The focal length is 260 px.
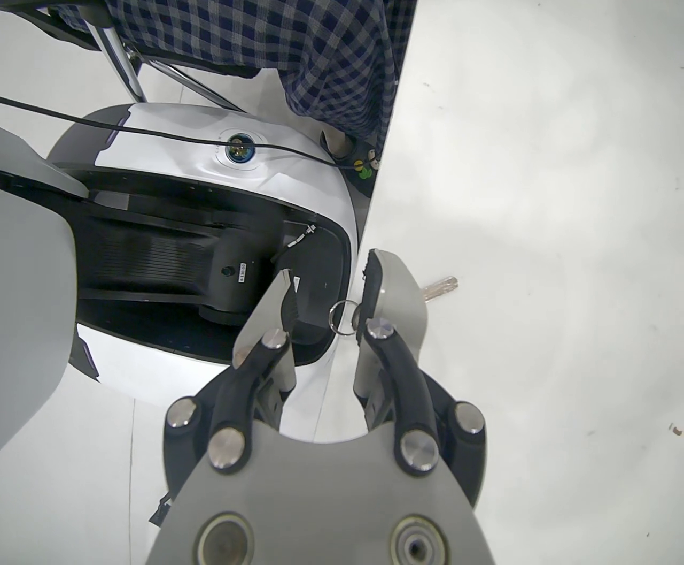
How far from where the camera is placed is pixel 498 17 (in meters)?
0.127

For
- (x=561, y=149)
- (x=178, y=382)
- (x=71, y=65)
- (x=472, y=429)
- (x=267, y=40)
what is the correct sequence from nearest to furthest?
(x=472, y=429) < (x=561, y=149) < (x=267, y=40) < (x=178, y=382) < (x=71, y=65)

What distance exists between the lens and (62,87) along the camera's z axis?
889mm

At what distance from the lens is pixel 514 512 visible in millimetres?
138

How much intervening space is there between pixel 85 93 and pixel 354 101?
46.44 inches

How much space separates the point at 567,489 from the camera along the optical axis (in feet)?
0.436

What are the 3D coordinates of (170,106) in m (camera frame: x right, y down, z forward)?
(-0.291, -0.298, 0.445)

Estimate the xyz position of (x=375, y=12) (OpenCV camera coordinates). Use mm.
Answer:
(43, -242, 222)

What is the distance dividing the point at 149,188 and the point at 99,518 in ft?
4.880

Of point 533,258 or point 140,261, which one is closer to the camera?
point 533,258

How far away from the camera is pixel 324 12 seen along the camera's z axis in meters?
0.216

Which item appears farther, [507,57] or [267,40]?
[267,40]

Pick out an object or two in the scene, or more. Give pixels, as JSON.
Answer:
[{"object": "thin wire ring", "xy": [343, 315]}]

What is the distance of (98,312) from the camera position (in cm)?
48.0

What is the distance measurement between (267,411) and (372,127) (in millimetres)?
486

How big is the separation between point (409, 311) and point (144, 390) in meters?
0.604

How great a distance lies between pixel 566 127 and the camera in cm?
12.5

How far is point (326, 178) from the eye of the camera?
44.0cm
